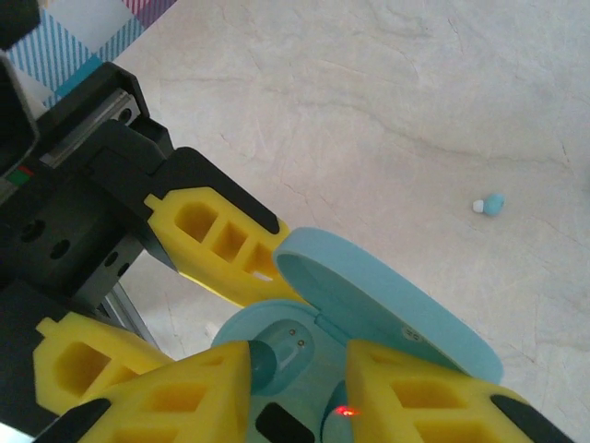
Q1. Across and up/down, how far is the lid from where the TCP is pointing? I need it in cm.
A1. right by 2.7; up by 2.0

